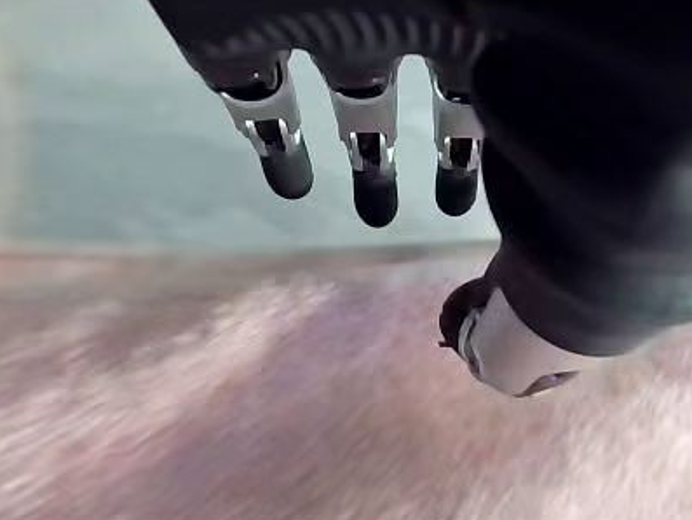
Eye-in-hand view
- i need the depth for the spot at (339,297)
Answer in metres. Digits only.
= 0.148
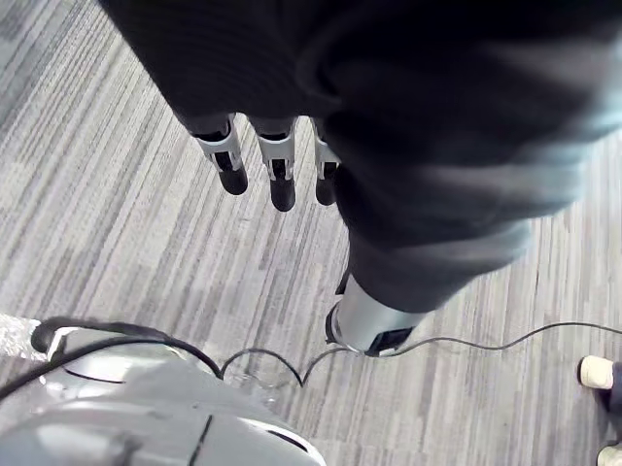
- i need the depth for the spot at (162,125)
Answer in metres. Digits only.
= 0.596
